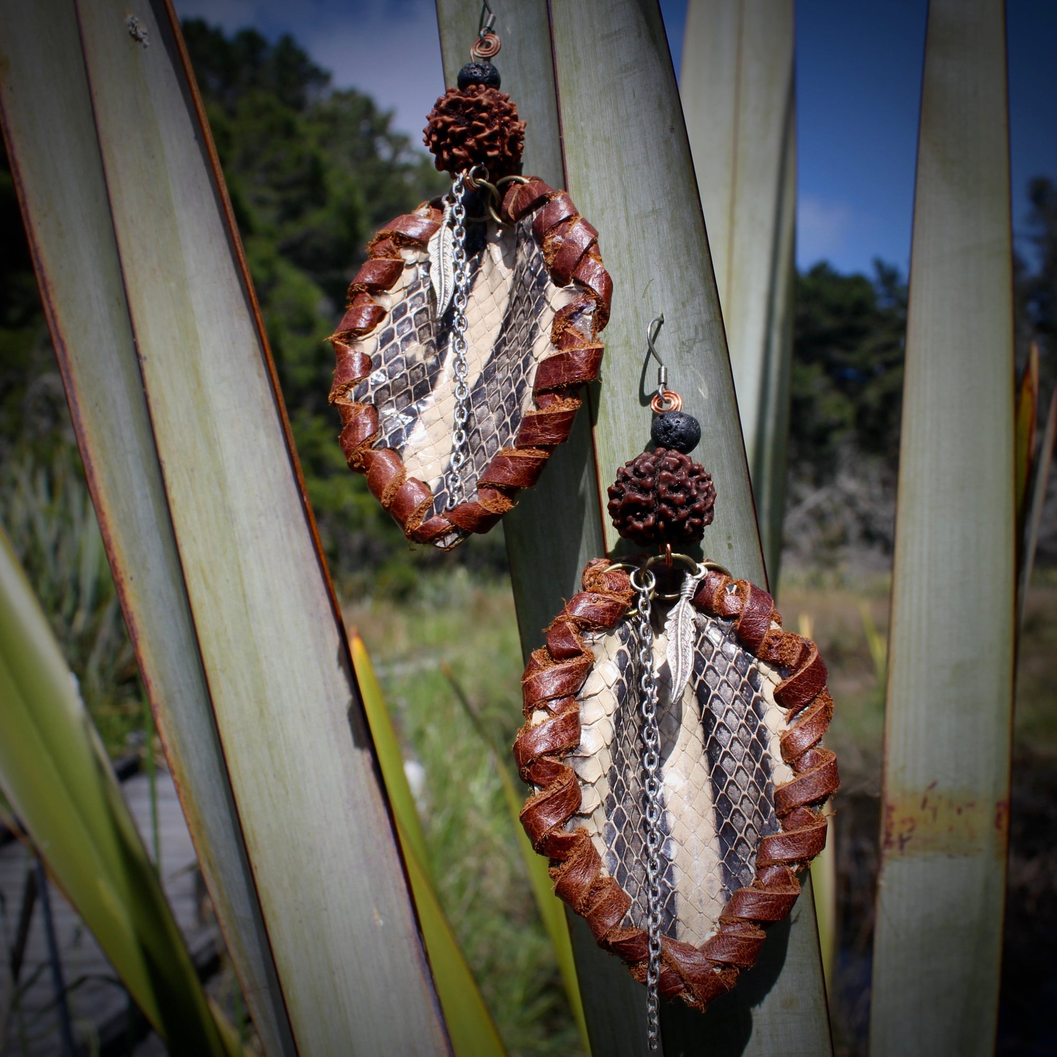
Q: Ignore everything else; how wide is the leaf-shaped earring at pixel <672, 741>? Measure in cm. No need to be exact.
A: Probably around 6 cm.
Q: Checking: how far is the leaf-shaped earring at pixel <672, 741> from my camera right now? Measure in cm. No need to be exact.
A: 17 cm from the camera.
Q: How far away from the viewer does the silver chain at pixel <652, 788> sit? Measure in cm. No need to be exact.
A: Looks like 17 cm.
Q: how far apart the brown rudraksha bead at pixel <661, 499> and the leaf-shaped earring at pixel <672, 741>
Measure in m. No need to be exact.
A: It comes to 0.05 m.
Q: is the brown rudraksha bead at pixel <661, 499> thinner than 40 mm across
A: yes
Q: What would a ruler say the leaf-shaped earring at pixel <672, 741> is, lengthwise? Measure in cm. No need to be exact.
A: 13 cm.
